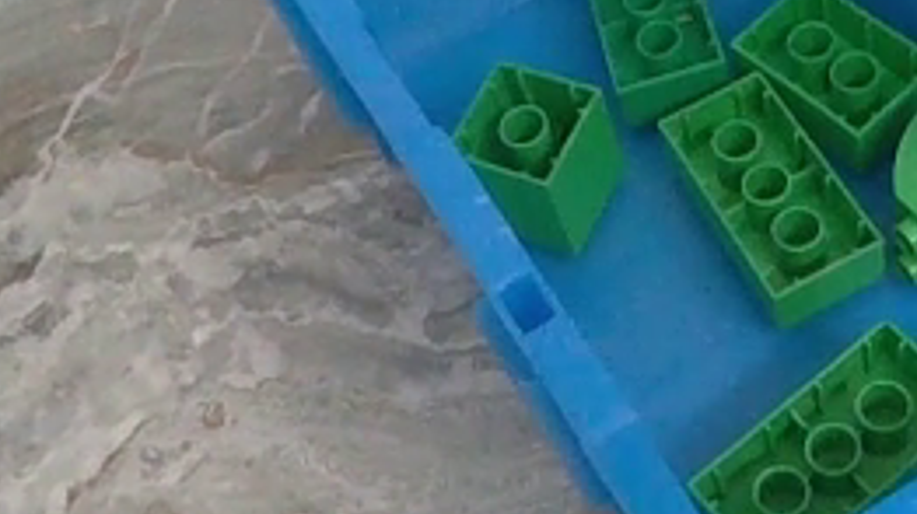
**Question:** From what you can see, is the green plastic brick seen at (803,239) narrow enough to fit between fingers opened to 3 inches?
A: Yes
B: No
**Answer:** A: Yes

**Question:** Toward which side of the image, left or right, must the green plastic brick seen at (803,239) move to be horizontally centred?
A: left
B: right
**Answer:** A: left

